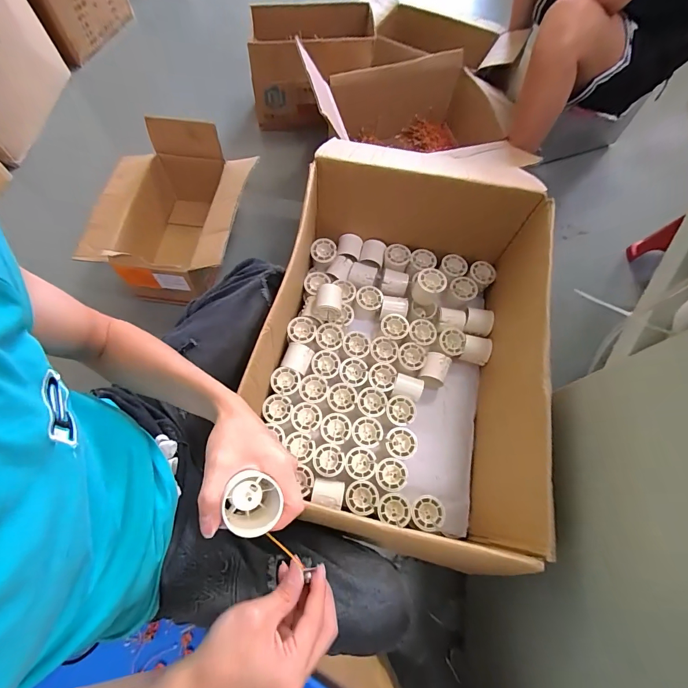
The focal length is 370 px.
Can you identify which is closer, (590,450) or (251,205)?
(590,450)

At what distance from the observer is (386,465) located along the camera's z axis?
633mm

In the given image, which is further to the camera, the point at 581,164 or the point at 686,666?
the point at 581,164

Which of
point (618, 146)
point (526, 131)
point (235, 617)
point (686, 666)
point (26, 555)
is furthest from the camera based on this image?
point (618, 146)

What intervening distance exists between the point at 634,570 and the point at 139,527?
81.4 cm

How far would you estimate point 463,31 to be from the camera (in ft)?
4.360

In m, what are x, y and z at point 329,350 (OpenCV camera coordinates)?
(-0.033, 0.015, 0.705)

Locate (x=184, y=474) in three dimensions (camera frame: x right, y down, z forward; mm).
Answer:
(-232, 188, 501)

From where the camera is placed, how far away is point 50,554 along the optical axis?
23.8 cm

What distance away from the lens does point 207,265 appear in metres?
0.866

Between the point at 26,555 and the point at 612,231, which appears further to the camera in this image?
the point at 612,231

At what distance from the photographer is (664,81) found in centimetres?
114.4

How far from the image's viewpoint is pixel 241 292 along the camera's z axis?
0.653 meters

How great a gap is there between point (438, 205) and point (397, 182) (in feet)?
0.308

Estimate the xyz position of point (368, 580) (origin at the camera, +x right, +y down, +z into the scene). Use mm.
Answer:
(26, 283, 424)

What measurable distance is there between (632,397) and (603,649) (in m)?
0.450

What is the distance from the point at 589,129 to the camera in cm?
123.9

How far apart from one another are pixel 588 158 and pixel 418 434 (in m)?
1.308

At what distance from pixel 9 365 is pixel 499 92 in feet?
4.905

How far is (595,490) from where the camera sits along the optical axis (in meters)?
0.768

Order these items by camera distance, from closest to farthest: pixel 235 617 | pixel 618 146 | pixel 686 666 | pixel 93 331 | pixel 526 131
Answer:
pixel 235 617, pixel 93 331, pixel 686 666, pixel 526 131, pixel 618 146

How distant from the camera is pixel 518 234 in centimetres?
72.5

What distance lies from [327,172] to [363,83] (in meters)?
0.666
